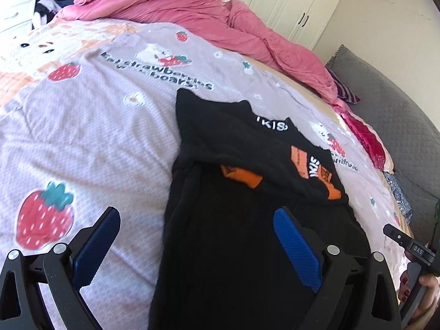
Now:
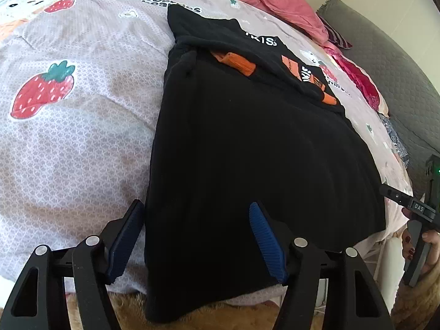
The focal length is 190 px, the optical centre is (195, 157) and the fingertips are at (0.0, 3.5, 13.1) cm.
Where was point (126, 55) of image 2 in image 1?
[127, 176]
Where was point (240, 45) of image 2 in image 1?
[248, 154]
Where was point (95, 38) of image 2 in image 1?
[95, 138]
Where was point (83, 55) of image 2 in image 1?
[82, 170]
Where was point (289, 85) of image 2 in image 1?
[294, 193]
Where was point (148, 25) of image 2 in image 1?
[153, 119]
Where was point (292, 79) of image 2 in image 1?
[298, 185]
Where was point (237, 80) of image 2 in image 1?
[241, 199]
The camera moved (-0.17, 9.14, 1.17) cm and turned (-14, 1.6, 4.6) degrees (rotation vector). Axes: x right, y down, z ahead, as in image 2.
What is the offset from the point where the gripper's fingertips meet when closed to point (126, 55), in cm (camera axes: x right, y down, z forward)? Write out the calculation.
Match in image 1: (127, 176)
Lens distortion: too large to triangulate
Depth: about 17.7 cm
Right of the camera: about -7.6 cm
Down from the camera: about -11.3 cm
Offset = (right, down, depth) - fingertips = (-7.6, -11.3, 17.7) - (0.0, 3.5, 13.1) = (-7.6, -14.8, 4.6) cm
Between the fingers? no
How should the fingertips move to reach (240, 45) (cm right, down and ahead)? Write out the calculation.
Match in image 1: (248, 154)
Lens distortion: too large to triangulate
Depth: about 25.9 cm
Right of the camera: about 7.1 cm
Down from the camera: about -17.8 cm
Offset = (right, down, depth) - fingertips = (7.1, -17.8, 25.9) - (0.0, 3.5, 13.1) = (7.1, -21.3, 12.8) cm
Between the fingers? no
